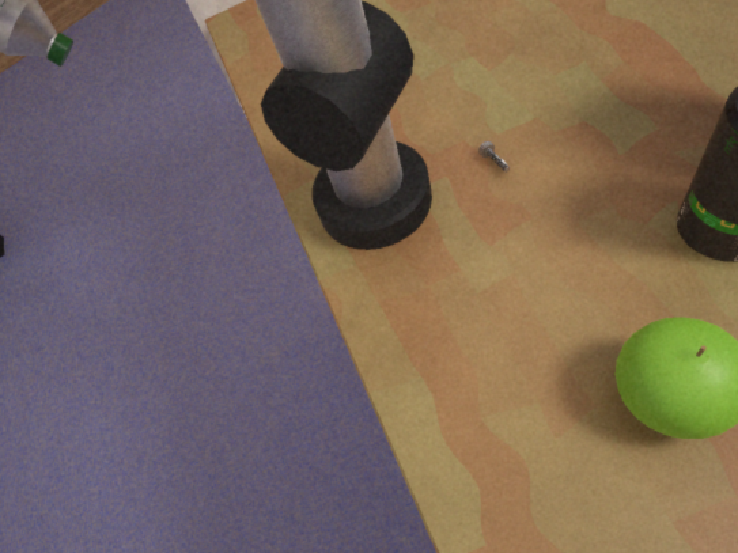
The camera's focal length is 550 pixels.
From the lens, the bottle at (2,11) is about 0.50 m away.
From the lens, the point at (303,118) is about 0.37 m away.
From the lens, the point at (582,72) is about 0.55 m away.
